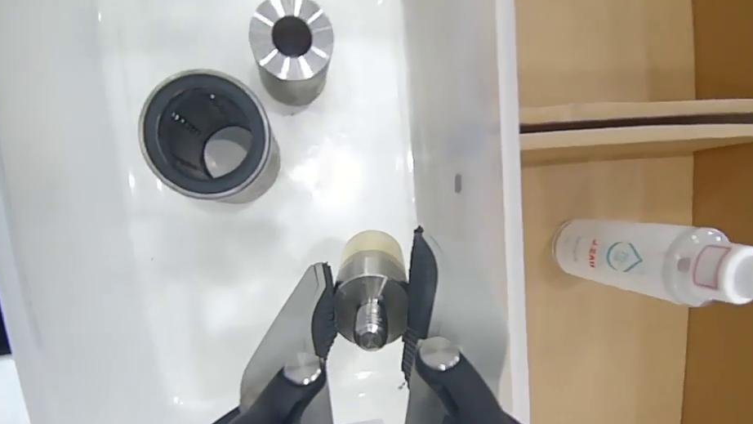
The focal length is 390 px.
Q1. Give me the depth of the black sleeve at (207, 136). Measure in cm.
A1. approx. 21.2 cm

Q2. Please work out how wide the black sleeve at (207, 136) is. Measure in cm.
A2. approx. 5.3 cm

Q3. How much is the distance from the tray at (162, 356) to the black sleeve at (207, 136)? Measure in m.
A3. approx. 0.133 m

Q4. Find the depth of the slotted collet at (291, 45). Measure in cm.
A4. approx. 17.6 cm

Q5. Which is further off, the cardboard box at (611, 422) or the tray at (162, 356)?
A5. the cardboard box

